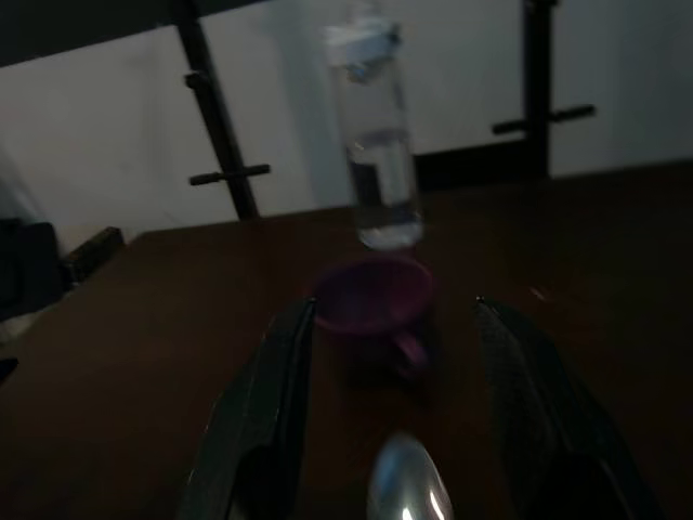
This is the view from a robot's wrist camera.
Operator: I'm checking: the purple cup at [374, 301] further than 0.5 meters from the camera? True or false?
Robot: False
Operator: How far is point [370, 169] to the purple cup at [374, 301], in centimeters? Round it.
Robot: 15 centimeters
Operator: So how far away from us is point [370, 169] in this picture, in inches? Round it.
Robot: 17 inches
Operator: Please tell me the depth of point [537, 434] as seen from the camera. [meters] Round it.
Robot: 0.07 meters
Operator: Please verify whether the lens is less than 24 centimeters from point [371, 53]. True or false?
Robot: False
